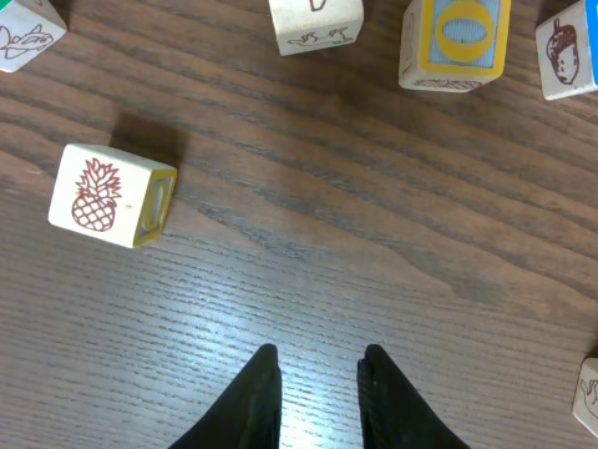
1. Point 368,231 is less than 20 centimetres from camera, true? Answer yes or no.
yes
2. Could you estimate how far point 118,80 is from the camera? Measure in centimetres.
16.5 centimetres
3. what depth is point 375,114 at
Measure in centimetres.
16.5 centimetres
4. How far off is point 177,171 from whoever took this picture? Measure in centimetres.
17.0 centimetres
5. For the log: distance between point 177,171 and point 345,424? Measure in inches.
5.3 inches
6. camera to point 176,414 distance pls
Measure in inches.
7.3 inches
